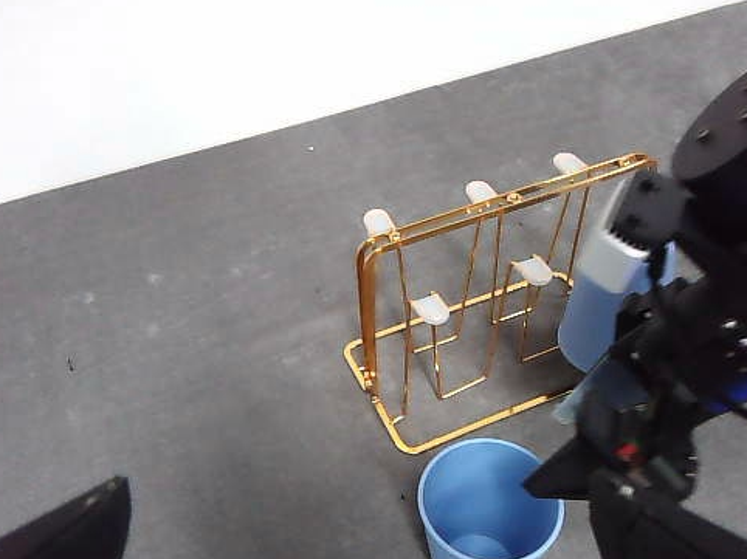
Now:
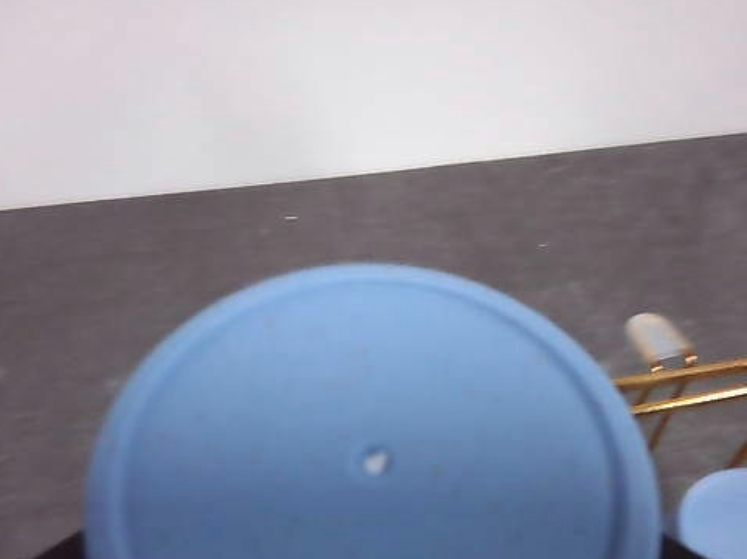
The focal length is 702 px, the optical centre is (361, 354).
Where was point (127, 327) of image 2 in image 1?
[227, 237]
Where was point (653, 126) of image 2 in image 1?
[556, 38]
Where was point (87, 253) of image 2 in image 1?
[178, 195]
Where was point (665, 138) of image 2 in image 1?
[567, 46]
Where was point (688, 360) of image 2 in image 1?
[587, 169]
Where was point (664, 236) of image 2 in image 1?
[575, 117]
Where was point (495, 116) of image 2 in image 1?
[442, 50]
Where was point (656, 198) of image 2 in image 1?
[566, 92]
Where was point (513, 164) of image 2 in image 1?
[461, 84]
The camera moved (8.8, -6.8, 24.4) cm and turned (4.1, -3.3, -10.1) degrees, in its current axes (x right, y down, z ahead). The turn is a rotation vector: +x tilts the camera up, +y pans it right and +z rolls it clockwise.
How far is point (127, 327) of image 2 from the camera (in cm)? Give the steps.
In image 1: (227, 237)
Lens distortion: small
Corrected for the turn = (227, 237) rotated by (-4.1, 3.3, 10.1) degrees = (287, 271)
Parallax in x = 287 − 127 = 160 px
Pixels from centre = 287 − 361 = -74 px
Depth = (focal length × move right − pixels from centre × move ahead) ÷ parallax = (702 × 8.8 − (-74) × 24.4) ÷ 160 = (6177.6 − (-1805.6)) ÷ 160 = 7983.2 ÷ 160 = 49.9 cm
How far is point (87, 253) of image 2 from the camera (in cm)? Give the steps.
In image 1: (178, 195)
Lens distortion: small
Corrected for the turn = (178, 195) rotated by (-4.1, 3.3, 10.1) degrees = (248, 223)
Parallax in x = 248 − 87 = 161 px
Pixels from centre = 248 − 361 = -113 px
Depth = (focal length × move right − pixels from centre × move ahead) ÷ parallax = (702 × 8.8 − (-113) × 24.4) ÷ 161 = (6177.6 − (-2757.2)) ÷ 161 = 8934.8 ÷ 161 = 55.5 cm
